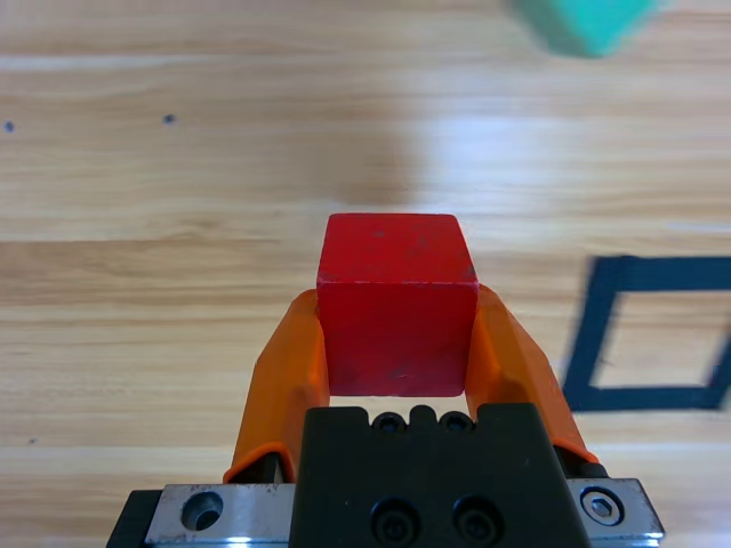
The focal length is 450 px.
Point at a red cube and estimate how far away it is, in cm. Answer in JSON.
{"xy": [396, 279], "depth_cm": 11.1}
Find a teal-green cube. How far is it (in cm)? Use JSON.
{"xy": [575, 27], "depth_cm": 13.3}
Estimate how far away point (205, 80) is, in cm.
17.6
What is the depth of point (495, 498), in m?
0.064
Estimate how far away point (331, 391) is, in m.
0.129
